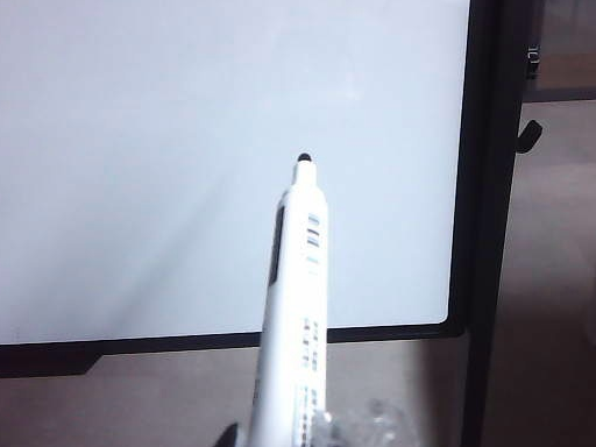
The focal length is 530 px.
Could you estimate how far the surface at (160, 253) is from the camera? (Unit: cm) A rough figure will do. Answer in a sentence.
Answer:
The z-distance from the camera to the surface at (160, 253) is 44 cm.
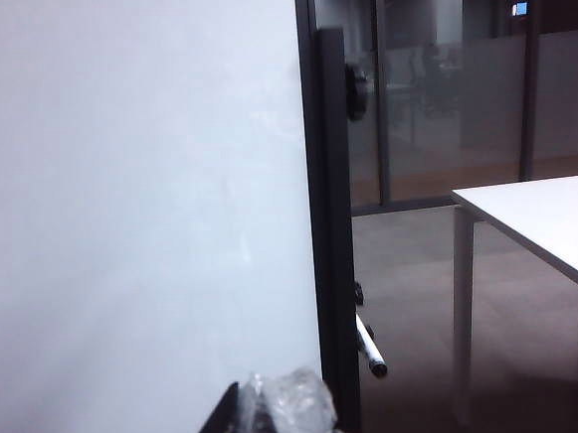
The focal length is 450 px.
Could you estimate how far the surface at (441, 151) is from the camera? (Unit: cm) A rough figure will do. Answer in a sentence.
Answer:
The z-distance from the camera to the surface at (441, 151) is 318 cm.
